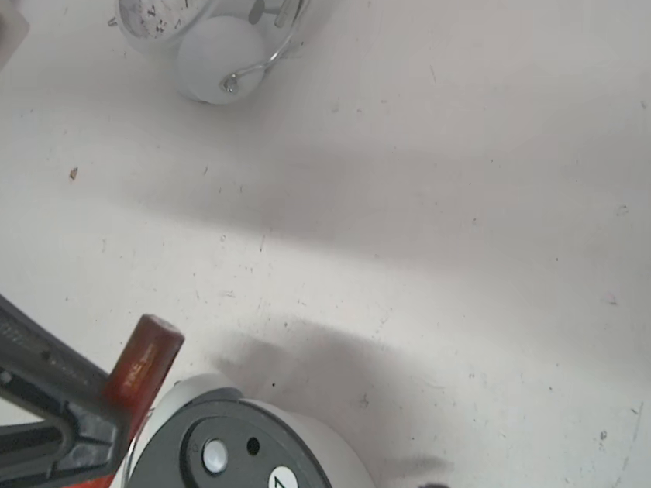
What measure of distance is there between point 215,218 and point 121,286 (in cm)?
8.2

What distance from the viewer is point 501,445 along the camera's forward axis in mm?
210

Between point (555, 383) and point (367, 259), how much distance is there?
88mm

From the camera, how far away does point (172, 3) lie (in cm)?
29.1

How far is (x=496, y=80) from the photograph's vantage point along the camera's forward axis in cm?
24.1

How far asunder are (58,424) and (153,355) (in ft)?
0.09

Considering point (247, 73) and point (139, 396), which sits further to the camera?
point (247, 73)

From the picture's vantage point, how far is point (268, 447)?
0.642 ft

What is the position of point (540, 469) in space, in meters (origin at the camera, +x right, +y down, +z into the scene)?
(0.077, 0.076, 0.203)

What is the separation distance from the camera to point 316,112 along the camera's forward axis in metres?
0.28

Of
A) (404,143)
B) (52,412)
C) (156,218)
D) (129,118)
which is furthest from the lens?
(129,118)

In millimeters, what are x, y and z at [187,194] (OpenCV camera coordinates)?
(-86, -28, 313)

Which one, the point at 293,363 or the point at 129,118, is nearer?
the point at 293,363

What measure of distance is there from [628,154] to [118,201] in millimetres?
289

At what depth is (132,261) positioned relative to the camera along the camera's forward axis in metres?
0.32

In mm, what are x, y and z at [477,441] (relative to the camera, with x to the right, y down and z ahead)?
(58, 71, 214)

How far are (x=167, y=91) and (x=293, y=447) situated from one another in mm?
245

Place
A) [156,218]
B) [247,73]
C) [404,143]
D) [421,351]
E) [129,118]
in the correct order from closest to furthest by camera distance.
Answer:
[421,351], [404,143], [247,73], [156,218], [129,118]

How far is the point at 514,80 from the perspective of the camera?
0.777 feet

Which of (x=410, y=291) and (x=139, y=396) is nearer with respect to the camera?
(x=139, y=396)

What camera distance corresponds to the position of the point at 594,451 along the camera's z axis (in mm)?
197

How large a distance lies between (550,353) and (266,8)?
209 millimetres

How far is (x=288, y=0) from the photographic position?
0.921 ft
